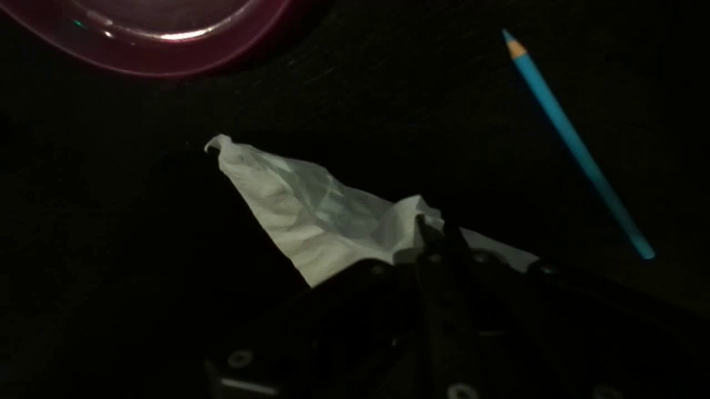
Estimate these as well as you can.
less depth (the spot at (x=463, y=32) vs the spot at (x=29, y=84)):
The spot at (x=463, y=32).
distance camera to the spot at (x=478, y=60):
207 millimeters.
the spot at (x=562, y=54) distance from the spot at (x=463, y=32):
50 millimeters.
